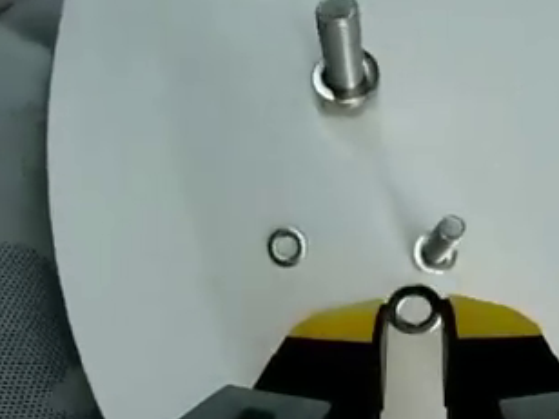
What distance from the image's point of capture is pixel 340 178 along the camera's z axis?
0.634 feet

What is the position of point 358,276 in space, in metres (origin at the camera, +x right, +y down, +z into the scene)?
(0.036, 0.032, 0.178)

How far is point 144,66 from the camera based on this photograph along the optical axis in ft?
0.829

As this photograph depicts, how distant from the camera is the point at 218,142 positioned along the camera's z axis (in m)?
0.217

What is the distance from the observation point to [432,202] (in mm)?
177

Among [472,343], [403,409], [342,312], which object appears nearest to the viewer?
[472,343]

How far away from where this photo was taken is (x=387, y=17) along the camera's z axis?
21.4 cm

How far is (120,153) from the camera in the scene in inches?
9.24

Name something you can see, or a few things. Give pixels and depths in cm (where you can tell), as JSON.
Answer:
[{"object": "thicker stud", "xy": [343, 49], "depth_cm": 16.0}, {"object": "small metal washer", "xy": [414, 311], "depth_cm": 12.7}, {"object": "thin threaded stud", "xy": [438, 240]}]

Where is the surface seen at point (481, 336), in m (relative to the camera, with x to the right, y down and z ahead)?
(0.046, 0.033, 0.081)

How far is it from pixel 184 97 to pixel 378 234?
0.481ft

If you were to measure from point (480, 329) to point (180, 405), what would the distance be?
0.163 meters

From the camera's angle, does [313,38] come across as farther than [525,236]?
Yes

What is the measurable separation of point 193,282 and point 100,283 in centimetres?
6.6

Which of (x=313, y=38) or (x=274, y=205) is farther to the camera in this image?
(x=313, y=38)

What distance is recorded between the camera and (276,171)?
0.203 metres

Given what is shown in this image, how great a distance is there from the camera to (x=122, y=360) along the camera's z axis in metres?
0.197

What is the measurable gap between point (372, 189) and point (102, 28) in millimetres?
267
